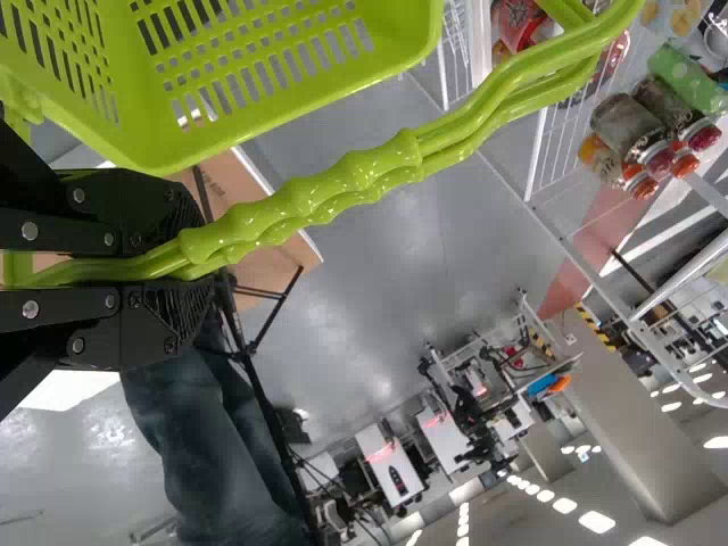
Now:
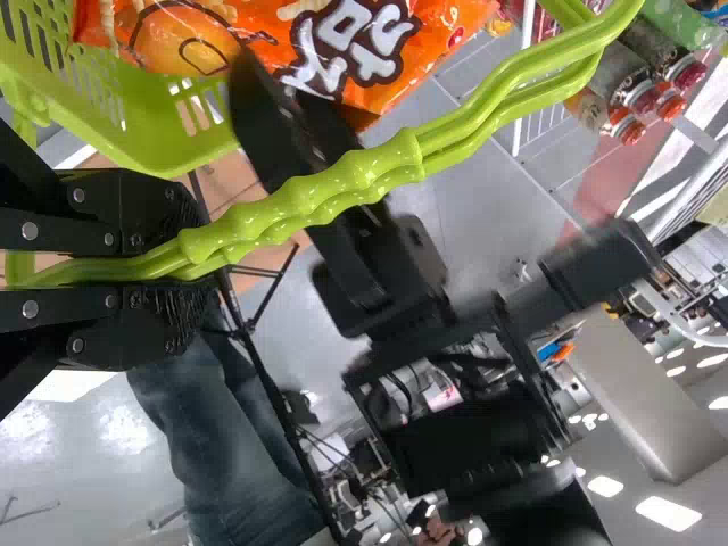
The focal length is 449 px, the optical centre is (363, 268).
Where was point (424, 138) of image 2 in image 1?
moved
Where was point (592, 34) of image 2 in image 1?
moved
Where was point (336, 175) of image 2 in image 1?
moved
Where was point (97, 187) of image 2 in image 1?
on the gripper
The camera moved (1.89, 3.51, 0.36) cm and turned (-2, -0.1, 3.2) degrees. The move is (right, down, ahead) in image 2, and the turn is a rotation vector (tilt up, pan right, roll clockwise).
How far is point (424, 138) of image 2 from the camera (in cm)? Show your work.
In image 1: it moved, so can't triangulate
Depth by eye ≈ 16.0 cm
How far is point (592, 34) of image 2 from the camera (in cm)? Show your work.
In image 1: it moved, so can't triangulate
Depth by eye ≈ 15.9 cm
